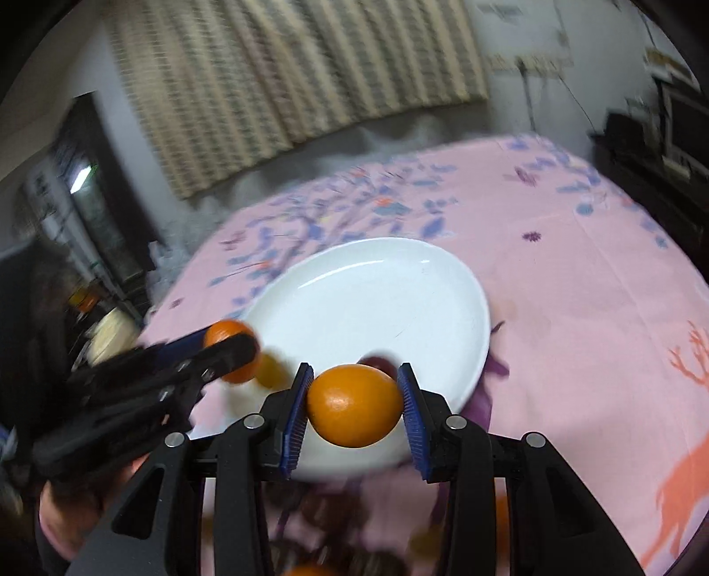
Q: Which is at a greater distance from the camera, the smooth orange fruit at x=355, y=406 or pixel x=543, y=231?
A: Pixel x=543, y=231, by depth.
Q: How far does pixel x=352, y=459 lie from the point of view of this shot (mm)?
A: Estimated at 163 millimeters.
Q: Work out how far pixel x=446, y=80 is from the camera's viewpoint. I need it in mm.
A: That's 652 millimeters.
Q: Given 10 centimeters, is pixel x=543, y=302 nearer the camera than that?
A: no
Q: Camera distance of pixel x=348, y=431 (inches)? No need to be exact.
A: Approximately 4 inches.
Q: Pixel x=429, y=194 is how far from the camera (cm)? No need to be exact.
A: It's 43 centimeters away.
